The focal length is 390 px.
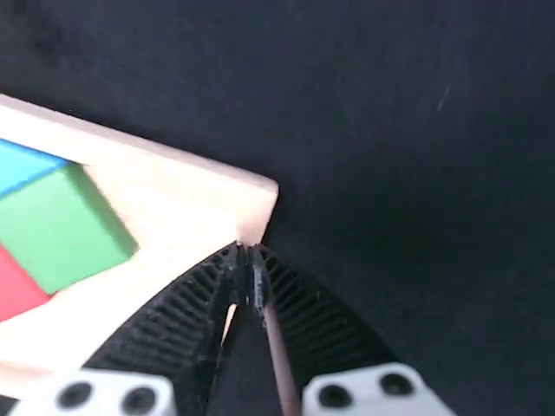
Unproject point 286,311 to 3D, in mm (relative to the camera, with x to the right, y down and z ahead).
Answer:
(4, 27, 99)

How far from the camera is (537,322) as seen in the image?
0.147 meters

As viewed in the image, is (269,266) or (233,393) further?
(233,393)

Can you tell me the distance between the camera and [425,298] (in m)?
0.143

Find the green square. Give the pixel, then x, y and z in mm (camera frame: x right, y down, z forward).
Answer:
(64, 229), at (-65, 9, 123)

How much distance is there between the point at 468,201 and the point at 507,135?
0.074ft

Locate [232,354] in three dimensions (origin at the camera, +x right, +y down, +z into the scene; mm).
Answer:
(-16, 61, 157)

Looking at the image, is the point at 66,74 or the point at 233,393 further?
the point at 233,393

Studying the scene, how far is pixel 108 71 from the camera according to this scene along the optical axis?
112 millimetres

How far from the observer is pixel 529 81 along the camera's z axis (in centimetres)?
11.1

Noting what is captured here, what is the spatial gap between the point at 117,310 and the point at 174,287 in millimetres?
58

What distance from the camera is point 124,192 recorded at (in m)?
0.128

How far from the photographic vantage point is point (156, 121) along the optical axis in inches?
4.64

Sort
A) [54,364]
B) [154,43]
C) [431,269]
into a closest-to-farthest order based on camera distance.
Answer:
[154,43] < [431,269] < [54,364]

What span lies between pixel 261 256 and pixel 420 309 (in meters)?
0.066

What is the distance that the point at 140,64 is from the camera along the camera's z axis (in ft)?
0.364

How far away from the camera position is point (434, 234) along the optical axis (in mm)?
132
